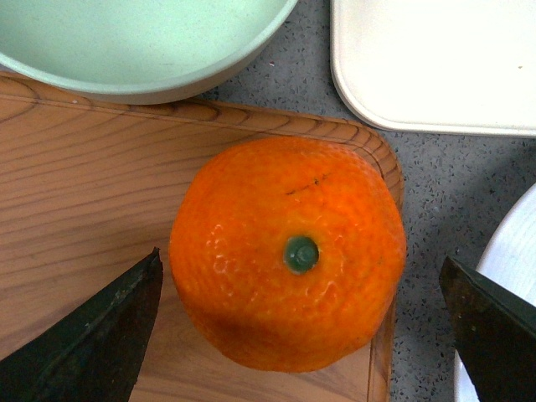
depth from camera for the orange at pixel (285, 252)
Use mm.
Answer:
About 79 mm
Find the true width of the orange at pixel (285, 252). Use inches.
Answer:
About 2.5 in
